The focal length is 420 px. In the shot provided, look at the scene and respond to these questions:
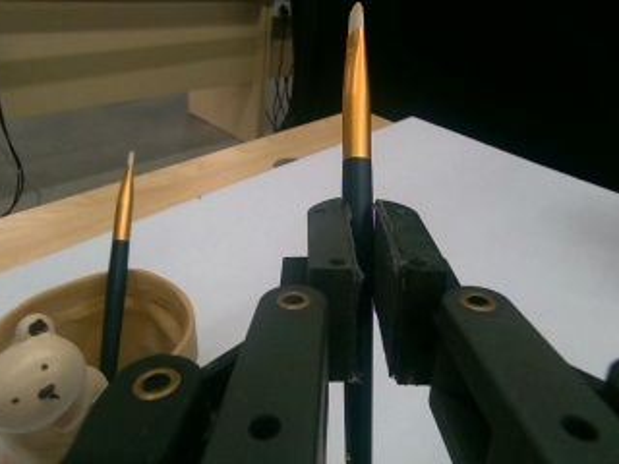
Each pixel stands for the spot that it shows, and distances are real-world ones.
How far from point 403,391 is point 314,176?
0.261 metres

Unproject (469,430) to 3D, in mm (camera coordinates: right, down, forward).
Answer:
(26, 32, 67)

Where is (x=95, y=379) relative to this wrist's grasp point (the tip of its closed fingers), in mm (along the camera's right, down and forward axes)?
(-85, 44, 31)

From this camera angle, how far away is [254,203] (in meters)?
0.394

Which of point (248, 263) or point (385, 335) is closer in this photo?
point (385, 335)

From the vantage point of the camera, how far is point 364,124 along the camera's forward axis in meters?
0.112

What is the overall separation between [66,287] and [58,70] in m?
1.432

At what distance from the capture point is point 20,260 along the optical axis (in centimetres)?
32.3

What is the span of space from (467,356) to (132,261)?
0.291 metres

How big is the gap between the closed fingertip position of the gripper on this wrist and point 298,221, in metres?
0.268

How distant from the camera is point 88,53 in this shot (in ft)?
4.440

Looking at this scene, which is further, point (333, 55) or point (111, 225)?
point (333, 55)

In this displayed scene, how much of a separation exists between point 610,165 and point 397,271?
41.27 inches

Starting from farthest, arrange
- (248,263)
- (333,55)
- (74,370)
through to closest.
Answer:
(333,55) > (248,263) > (74,370)

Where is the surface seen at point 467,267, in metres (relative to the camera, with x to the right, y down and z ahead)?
(0.133, 0.030, 0.350)

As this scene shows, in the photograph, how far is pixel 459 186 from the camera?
468 millimetres

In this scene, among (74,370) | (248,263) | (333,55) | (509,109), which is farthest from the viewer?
(333,55)

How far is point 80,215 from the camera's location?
380mm

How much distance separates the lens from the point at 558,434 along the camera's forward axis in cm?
4.7

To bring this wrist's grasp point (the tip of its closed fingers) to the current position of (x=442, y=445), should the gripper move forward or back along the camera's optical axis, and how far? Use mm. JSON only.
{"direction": "forward", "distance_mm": 107}

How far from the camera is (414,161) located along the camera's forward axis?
1.671 feet

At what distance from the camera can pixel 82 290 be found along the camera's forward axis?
0.602ft

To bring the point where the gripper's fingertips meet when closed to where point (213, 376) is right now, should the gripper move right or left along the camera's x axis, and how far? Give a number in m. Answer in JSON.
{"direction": "left", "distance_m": 0.027}

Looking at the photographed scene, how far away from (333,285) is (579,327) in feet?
1.006

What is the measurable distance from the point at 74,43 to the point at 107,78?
0.487 feet

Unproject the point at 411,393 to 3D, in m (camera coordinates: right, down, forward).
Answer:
(0.060, 0.095, 0.244)

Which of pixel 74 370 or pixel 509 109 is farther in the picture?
pixel 509 109
